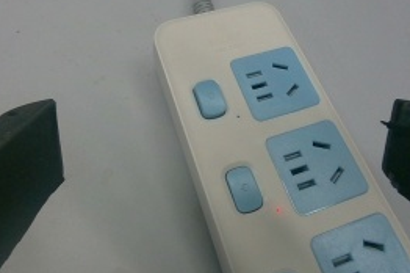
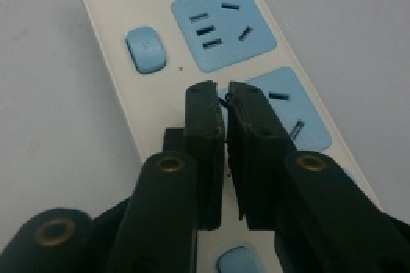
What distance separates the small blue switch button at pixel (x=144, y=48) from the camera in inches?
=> 5.0 in
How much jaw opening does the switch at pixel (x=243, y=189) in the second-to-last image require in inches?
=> 0.4 in
